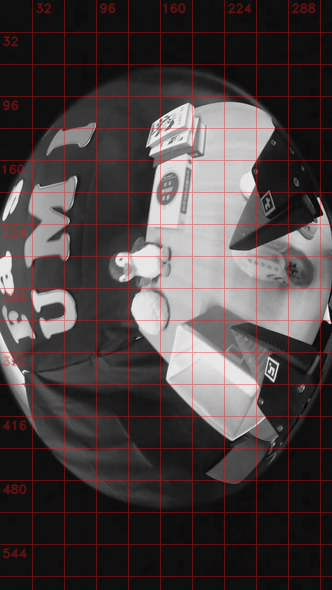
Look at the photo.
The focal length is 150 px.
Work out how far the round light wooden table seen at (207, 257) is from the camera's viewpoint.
The depth is 38.9cm.
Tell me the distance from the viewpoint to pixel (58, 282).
Depth: 51.0cm.
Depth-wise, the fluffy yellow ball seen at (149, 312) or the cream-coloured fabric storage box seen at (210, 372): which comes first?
The cream-coloured fabric storage box.
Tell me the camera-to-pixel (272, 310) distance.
25.4cm or so.
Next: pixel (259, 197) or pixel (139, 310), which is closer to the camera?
Closer: pixel (259, 197)
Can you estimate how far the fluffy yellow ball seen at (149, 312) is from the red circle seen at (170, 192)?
I get 40.2cm.
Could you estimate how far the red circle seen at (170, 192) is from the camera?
Roughly 40.9cm from the viewpoint.
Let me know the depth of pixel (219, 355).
Looks like 21.9cm.
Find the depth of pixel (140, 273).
I'd say 50.1cm.
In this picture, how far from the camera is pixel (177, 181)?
Close to 37.9cm.
